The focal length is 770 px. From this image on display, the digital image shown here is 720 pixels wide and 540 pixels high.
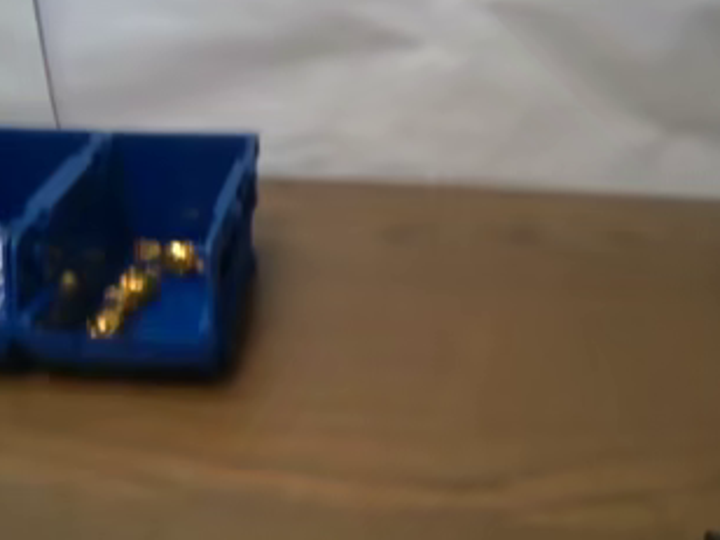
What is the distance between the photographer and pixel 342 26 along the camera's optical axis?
54.7 cm

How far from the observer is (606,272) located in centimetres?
51.5

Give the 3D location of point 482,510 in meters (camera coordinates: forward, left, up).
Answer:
(0.326, -0.053, -0.104)

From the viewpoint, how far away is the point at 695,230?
0.572m

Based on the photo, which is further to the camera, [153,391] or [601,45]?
[601,45]

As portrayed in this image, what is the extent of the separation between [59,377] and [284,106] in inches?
10.88

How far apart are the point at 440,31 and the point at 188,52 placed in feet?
0.601

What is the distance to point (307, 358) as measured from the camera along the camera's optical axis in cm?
41.8

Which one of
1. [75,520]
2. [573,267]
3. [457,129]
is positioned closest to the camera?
[75,520]

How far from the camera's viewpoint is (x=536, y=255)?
531 mm

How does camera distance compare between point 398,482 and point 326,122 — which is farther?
point 326,122

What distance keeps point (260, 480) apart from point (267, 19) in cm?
34.4

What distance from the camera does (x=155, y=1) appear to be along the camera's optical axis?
1.792 feet

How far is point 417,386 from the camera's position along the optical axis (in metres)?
0.399

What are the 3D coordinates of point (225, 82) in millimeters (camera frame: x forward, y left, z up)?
(572, 100, 139)

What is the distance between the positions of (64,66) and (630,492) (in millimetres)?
486

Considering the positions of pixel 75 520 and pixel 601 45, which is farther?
pixel 601 45

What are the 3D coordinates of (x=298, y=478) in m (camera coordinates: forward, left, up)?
(0.339, 0.028, -0.093)

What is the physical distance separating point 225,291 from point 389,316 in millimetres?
109

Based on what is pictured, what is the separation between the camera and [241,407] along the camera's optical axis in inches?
14.92

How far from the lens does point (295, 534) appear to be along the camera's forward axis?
31.2 centimetres

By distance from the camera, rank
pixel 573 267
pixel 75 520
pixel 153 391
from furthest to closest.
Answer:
1. pixel 573 267
2. pixel 153 391
3. pixel 75 520

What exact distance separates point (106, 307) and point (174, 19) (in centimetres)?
23.2
